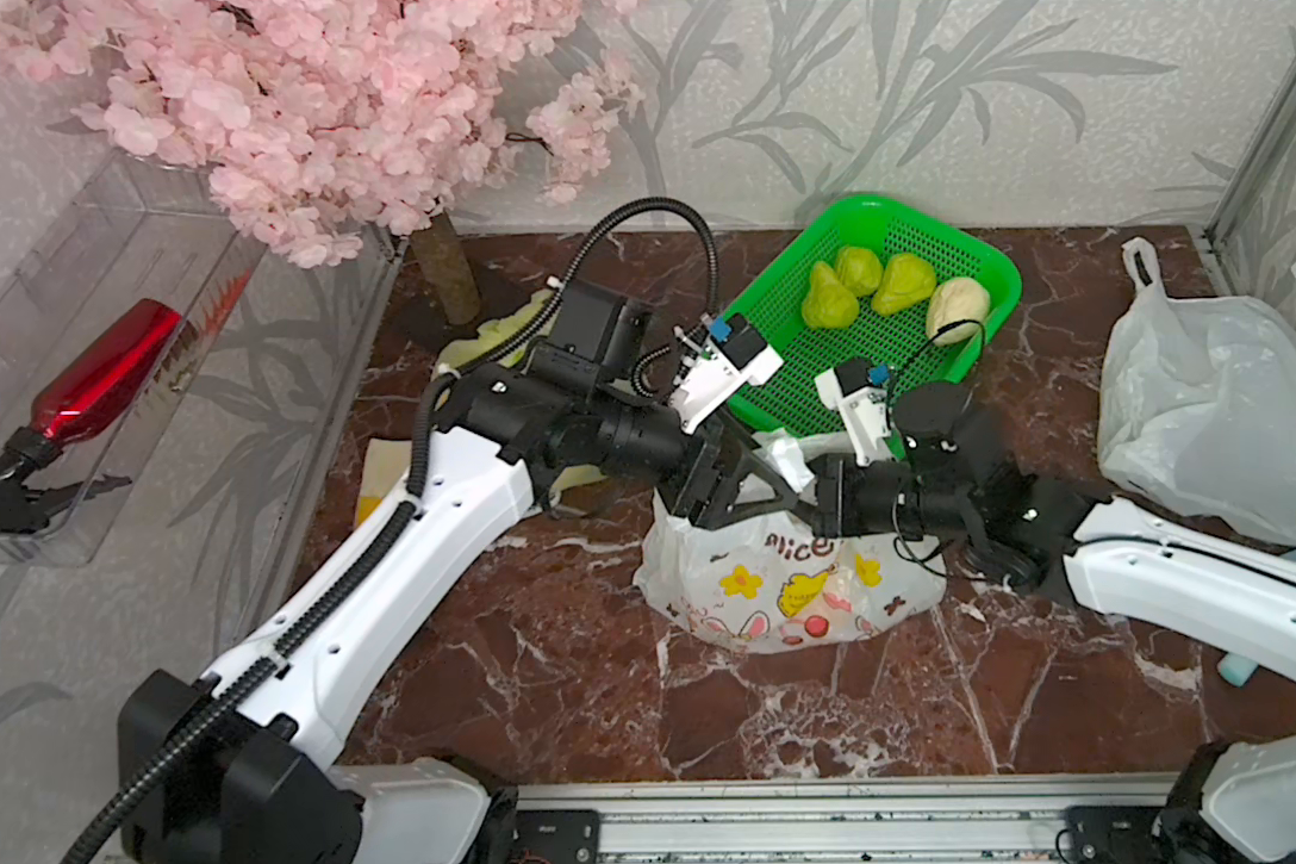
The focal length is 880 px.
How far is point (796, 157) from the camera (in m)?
1.185
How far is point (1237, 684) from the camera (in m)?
0.837
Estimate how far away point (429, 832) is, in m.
0.587
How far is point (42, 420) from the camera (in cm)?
62.0
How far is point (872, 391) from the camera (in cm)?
73.0
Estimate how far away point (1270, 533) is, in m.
0.925
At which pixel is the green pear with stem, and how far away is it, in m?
(827, 305), 1.071 m
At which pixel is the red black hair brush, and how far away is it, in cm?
(4, 489), 59.6 cm
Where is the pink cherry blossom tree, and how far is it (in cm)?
(343, 8), 73.2 cm
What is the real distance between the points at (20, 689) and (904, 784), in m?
0.726
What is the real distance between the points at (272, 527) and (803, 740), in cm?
64.5
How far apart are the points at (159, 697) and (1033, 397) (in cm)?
89.2
